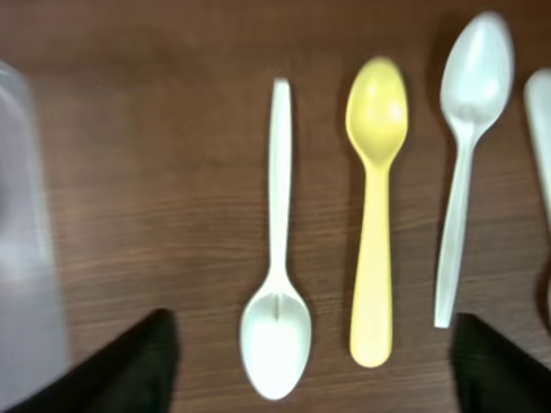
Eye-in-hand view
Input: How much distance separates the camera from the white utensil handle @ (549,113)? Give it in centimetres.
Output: 24.0 centimetres
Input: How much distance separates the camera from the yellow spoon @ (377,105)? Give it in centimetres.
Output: 22.4 centimetres
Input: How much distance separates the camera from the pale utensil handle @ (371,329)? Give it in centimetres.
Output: 21.9 centimetres
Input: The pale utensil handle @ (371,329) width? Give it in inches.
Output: 0.7 inches
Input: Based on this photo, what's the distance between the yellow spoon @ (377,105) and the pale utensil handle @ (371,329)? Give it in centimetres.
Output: 11.6 centimetres
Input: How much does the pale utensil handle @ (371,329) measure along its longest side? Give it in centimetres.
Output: 10.3 centimetres
